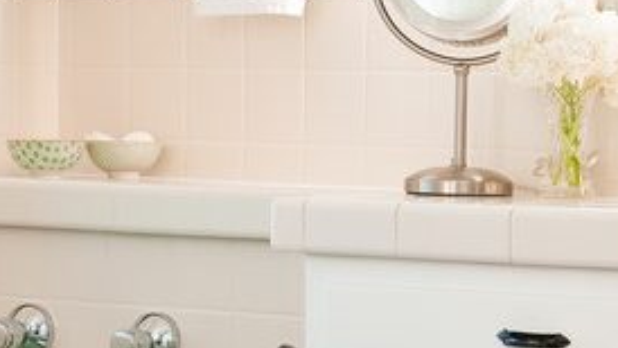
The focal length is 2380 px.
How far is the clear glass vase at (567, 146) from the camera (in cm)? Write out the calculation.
Edge pixels: (579, 84), (562, 197)
Real size: about 15.9 cm
Size in pixels = sqrt((579 - 562)^2 + (197 - 84)^2) = 114 px
Depth = focal length * real size / size in pixels = 2380 * 15.9 / 114 = 331.9 cm
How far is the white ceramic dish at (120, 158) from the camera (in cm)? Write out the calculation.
Edge pixels: (88, 158), (165, 151)
Real size: about 12.3 cm
Size in pixels = sqrt((165 - 88)^2 + (158 - 151)^2) = 77 px
Depth = focal length * real size / size in pixels = 2380 * 12.3 / 77 = 380.2 cm
